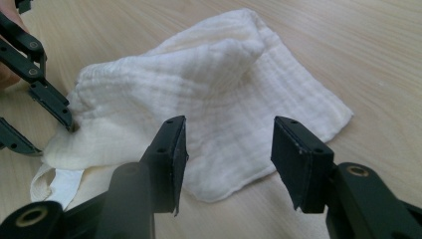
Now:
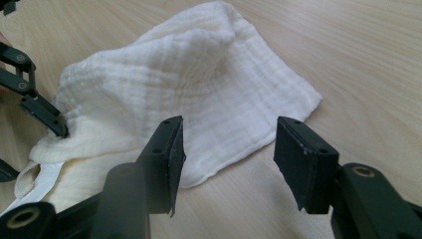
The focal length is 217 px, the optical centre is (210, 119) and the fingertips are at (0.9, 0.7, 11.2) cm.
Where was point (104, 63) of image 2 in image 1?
[134, 69]
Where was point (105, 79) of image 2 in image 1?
[134, 86]
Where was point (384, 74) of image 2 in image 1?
[418, 89]
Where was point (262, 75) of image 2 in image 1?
[287, 86]
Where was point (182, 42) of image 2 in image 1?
[217, 53]
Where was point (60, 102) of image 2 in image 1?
[78, 100]
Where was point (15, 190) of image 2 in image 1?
[31, 196]
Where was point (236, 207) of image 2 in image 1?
[260, 220]
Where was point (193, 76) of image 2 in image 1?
[221, 86]
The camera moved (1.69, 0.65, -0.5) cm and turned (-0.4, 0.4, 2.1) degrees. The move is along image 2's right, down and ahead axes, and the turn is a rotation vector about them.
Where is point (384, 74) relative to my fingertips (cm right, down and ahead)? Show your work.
Match in image 1: (418, 89)
Lens distortion: small
Corrected for the turn = (418, 89) rotated by (0.4, -0.4, -2.1) degrees = (414, 80)
Shift in x = 414 − 384 = 30 px
Pixels from centre = 414 − 210 = 204 px
Depth = (focal length × move right − pixels from centre × move ahead) ÷ shift = (217 × 1.69 − 204 × (-0.5)) ÷ 30 = (366.73 − (-102)) ÷ 30 = 468.73 ÷ 30 = 15.6 cm
Right of the camera ≈ 12.7 cm
Down from the camera ≈ -3.3 cm
From the fingertips = (right, down, depth) − fingertips = (12.7, -3.3, 15.6) − (0.9, 0.7, 11.2) = (11.8, -4.0, 4.4) cm
Between the fingers? no
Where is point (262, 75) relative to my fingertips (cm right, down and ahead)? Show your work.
Match in image 1: (287, 86)
Lens distortion: small
Corrected for the turn = (287, 86) rotated by (0.4, -0.4, -2.1) degrees = (284, 82)
Shift in x = 284 − 262 = 22 px
Pixels from centre = 284 − 210 = 74 px
Depth = (focal length × move right − pixels from centre × move ahead) ÷ shift = (217 × 1.69 − 74 × (-0.5)) ÷ 22 = (366.73 − (-37)) ÷ 22 = 403.73 ÷ 22 = 18.4 cm
Right of the camera = (x − centre x) × depth ÷ focal length = (262 − 210) × 18.4 ÷ 217 = 4.4 cm
Down from the camera = (y − centre y) × depth ÷ focal length = (75 − 119) × 18.4 ÷ 217 = -3.7 cm
From the fingertips = (right, down, depth) − fingertips = (4.4, -3.7, 18.4) − (0.9, 0.7, 11.2) = (3.5, -4.4, 7.2) cm
Between the fingers? no
